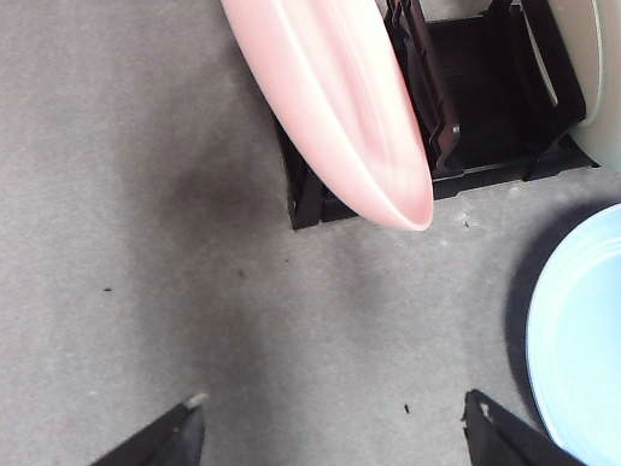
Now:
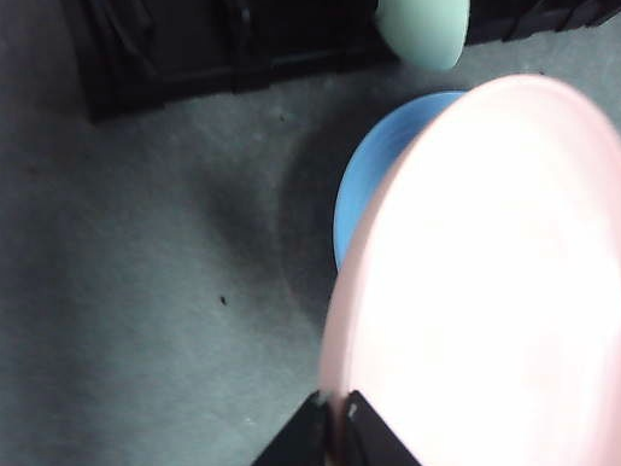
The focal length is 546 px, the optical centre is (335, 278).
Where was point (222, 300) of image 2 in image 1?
[406, 408]
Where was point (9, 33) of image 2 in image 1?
[228, 150]
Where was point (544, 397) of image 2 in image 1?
out of view
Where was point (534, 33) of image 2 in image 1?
out of view
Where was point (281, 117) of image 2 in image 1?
[466, 224]
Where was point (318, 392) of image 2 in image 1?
on the gripper
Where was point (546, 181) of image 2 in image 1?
out of view
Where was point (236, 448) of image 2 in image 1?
out of view
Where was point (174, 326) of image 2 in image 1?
[358, 432]
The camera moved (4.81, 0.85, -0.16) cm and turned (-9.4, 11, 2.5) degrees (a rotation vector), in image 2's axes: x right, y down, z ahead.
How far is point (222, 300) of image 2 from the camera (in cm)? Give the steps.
Same point in image 1: (406, 408)
Lens distortion: small
Without the rotation = (406, 408) rotated by (9.4, -11, -2.5) degrees = (304, 314)
Disparity in x = 304 - 222 = 82 px
Pixels from centre = 304 - 335 = -31 px
Depth = (focal length · move right - pixels from centre · move ahead) / disparity = (546 · 4.81 - (-31) · (-0.16)) / 82 = (2626.26 - 4.96) / 82 = 2621.3 / 82 = 32.0 cm
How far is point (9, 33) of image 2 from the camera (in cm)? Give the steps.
Same point in image 1: (228, 150)
Lens distortion: small
Without the rotation = (228, 150) rotated by (9.4, -11, -2.5) degrees = (95, 47)
Disparity in x = 95 - 9 = 86 px
Pixels from centre = 95 - 335 = -240 px
Depth = (focal length · move right - pixels from centre · move ahead) / disparity = (546 · 4.81 - (-240) · (-0.16)) / 86 = (2626.26 - 38.4) / 86 = 2587.86 / 86 = 30.1 cm
